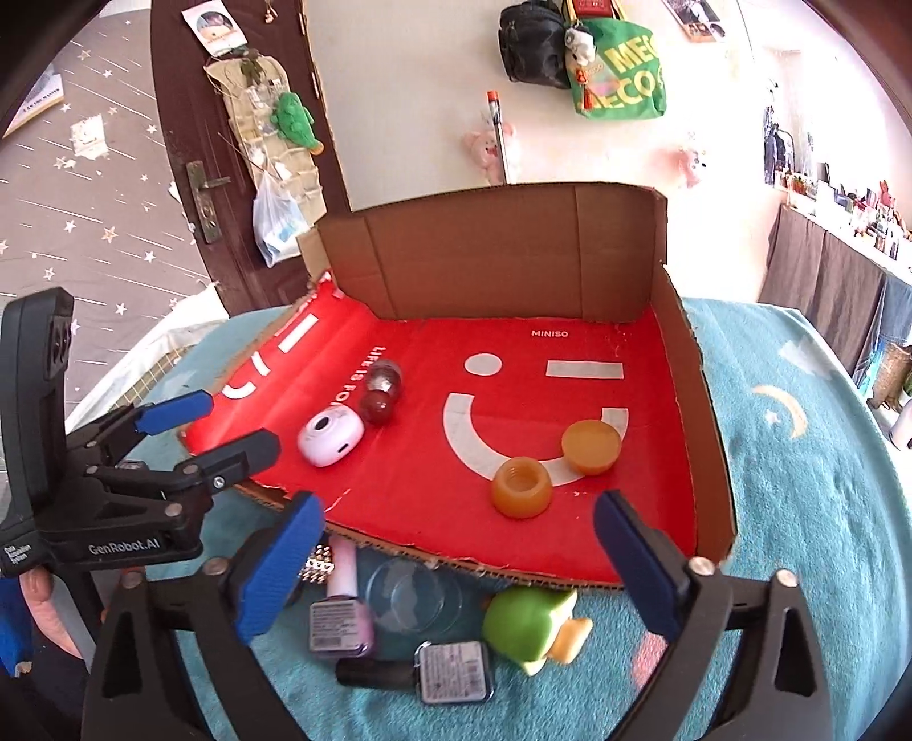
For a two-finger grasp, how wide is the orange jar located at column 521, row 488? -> 3.5 cm
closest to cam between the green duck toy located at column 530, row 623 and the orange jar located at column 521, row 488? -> the green duck toy
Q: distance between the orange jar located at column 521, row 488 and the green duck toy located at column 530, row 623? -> 8.1 cm
